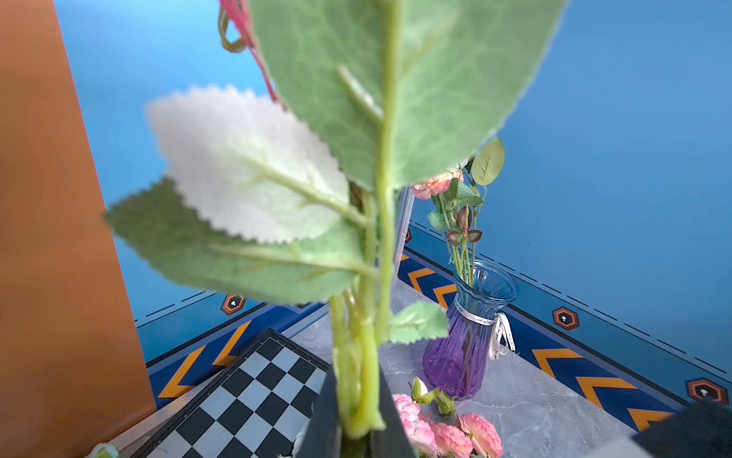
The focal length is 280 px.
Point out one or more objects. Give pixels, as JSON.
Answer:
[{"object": "purple glass vase", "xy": [464, 351]}]

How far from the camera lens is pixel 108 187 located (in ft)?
0.969

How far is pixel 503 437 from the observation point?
0.484 m

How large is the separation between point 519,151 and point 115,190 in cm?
65.5

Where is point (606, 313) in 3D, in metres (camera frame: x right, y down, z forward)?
(0.447, 0.147, 0.551)

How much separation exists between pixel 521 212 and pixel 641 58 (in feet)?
0.935

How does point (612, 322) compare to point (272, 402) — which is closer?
point (272, 402)

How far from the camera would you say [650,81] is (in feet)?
1.429

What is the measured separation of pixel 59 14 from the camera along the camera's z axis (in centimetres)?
22.4

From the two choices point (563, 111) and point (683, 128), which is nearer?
point (683, 128)

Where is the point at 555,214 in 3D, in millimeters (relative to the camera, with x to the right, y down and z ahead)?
(368, -28, 562)

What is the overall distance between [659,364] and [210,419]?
73.6 cm

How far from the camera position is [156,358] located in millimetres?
418

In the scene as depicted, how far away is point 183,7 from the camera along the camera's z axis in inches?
11.13

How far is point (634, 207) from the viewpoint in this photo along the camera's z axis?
486 mm

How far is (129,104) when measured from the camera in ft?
0.925

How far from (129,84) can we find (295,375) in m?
0.433

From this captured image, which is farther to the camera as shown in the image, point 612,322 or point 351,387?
point 612,322
